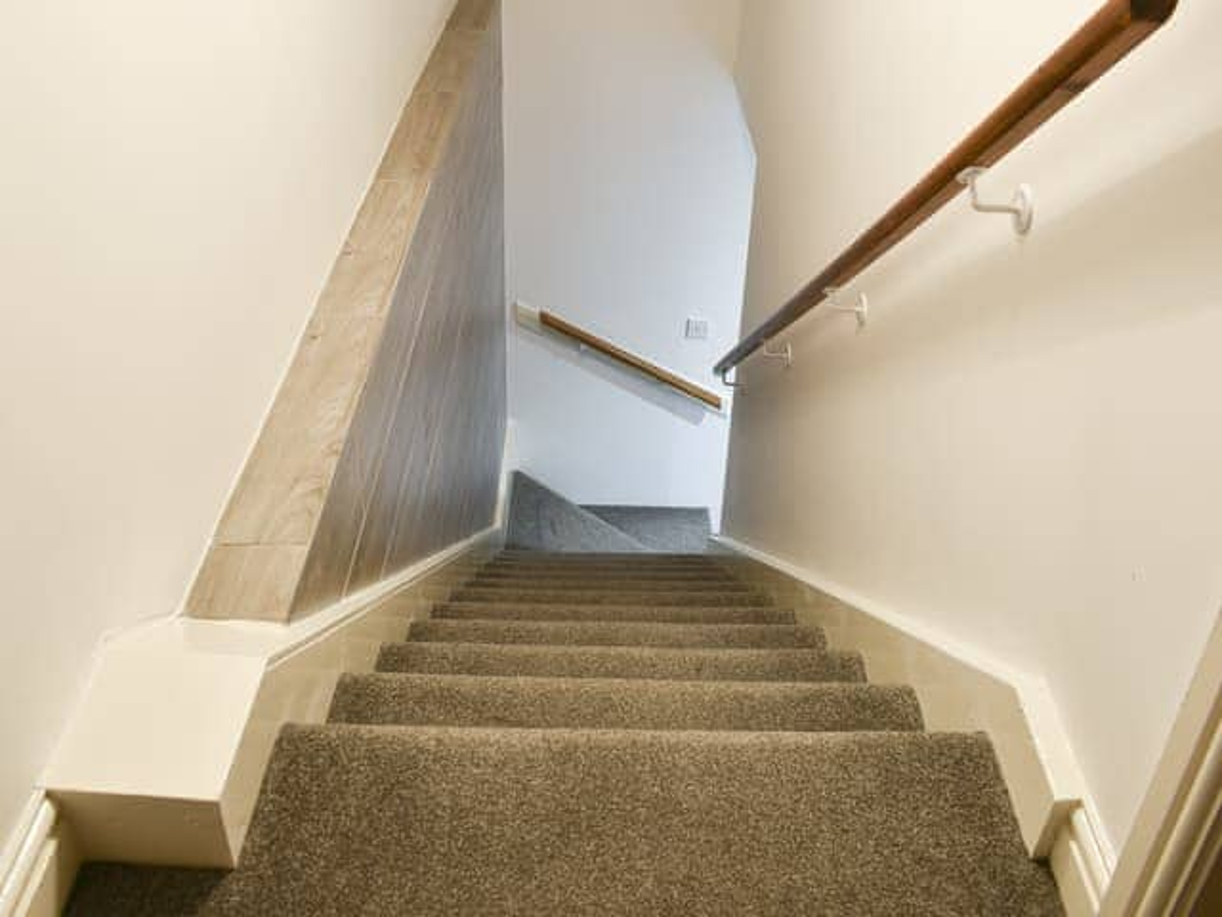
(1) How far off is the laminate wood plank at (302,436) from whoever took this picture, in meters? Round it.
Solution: 1.25 meters
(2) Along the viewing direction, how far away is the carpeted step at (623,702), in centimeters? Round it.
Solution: 115 centimeters
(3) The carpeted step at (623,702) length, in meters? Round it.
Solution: 0.76 meters
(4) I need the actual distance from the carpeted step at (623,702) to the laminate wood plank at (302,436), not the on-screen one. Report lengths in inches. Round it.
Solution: 23 inches
